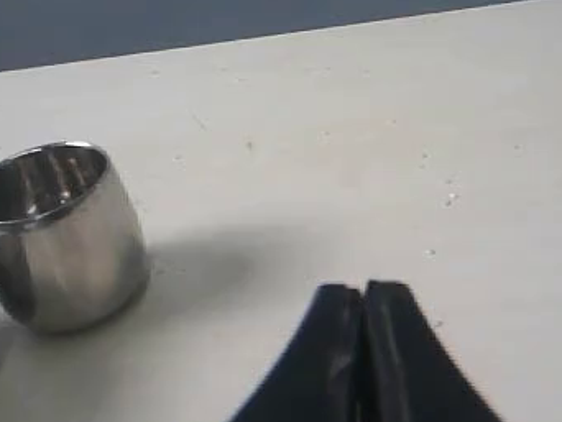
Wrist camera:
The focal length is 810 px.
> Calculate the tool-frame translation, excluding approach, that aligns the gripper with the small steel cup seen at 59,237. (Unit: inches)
left 5.4 in, down 4.1 in
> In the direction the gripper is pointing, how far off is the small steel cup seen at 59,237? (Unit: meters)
0.227 m
